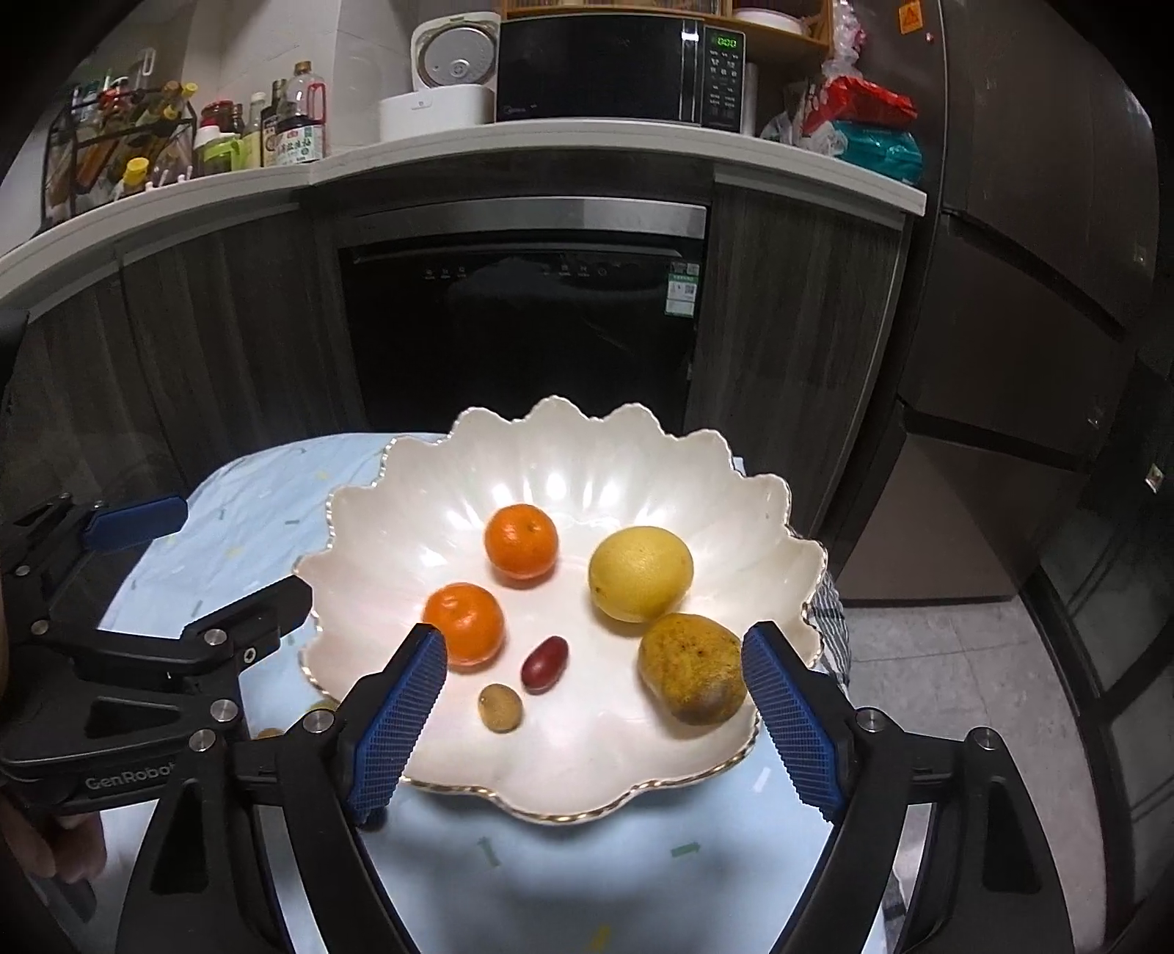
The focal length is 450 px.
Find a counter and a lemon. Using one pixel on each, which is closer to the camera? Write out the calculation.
Counter: pixel (513, 153), depth ≈ 49.0 cm
Lemon: pixel (640, 573), depth ≈ 23.1 cm
Comparison: 23.1 < 49.0
Answer: lemon
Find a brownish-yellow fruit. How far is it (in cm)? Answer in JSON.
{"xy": [693, 667], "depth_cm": 19.0}
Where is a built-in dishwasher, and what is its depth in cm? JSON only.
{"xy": [520, 323], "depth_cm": 66.7}
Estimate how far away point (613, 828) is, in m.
0.172
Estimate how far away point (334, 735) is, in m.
0.066
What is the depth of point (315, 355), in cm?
65.1
